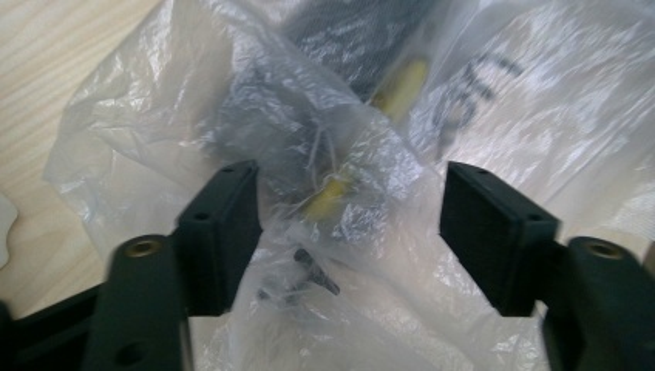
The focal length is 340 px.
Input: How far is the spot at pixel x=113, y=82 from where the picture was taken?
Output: 17.4 centimetres
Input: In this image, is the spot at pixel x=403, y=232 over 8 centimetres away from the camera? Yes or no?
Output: Yes
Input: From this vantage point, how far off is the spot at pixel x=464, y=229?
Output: 8.9 centimetres
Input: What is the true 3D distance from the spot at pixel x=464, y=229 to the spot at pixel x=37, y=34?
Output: 24.6 centimetres
